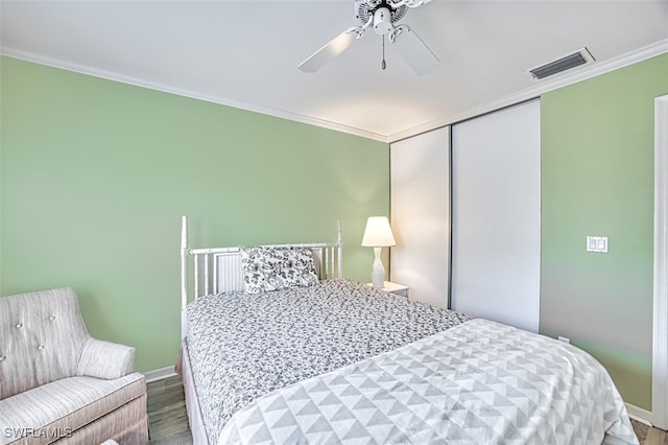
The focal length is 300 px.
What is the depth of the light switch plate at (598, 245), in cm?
218.2
